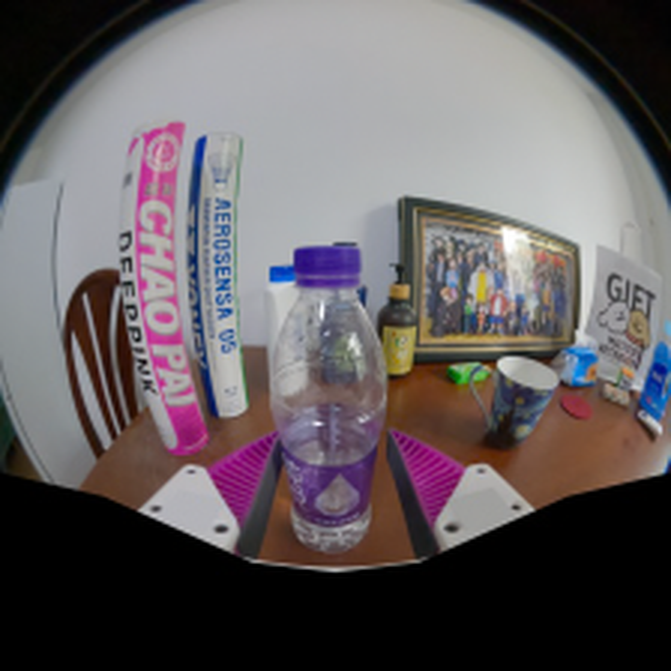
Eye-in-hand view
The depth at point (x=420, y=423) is thirty-four centimetres.
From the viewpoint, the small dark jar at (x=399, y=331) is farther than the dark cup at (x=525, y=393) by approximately twenty centimetres.
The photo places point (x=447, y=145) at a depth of forty-seven centimetres.
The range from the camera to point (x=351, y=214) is fifty-three centimetres.
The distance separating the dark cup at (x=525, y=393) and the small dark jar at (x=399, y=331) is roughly twenty-four centimetres.
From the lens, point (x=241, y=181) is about forty-nine centimetres away.
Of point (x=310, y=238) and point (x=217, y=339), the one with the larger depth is point (x=310, y=238).
